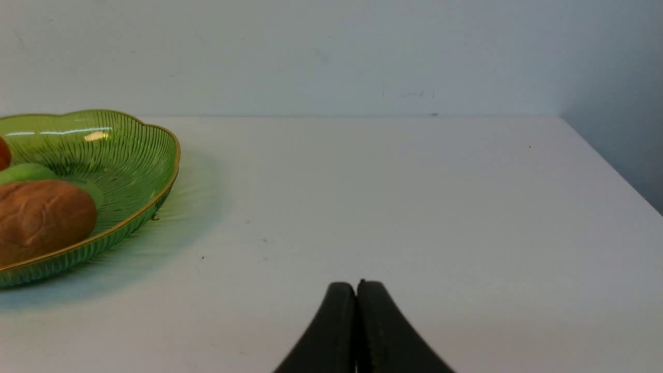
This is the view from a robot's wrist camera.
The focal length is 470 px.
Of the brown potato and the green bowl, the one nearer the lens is the brown potato.
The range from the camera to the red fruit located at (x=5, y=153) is 0.408 m.
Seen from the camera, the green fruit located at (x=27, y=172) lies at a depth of 0.387 m.
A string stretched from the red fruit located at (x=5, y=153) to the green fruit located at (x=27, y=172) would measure 0.043 m.
